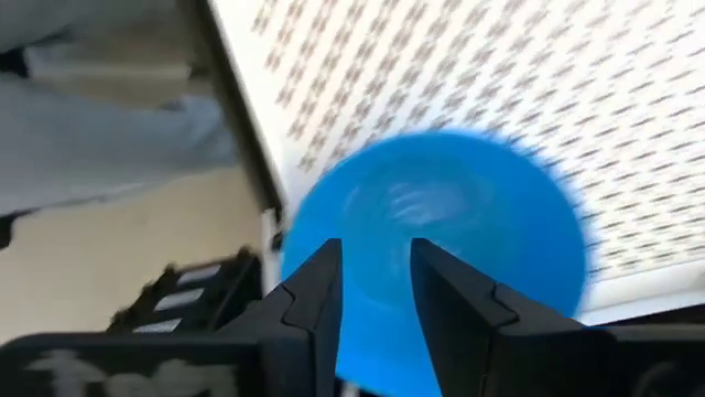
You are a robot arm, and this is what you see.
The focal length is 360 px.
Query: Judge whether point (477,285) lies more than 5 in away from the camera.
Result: no
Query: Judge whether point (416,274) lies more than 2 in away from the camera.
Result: yes
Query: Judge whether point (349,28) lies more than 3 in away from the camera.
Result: yes
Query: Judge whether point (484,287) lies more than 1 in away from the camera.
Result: yes
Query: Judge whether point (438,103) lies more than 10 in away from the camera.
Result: no
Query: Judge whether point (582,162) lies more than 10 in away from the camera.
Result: no
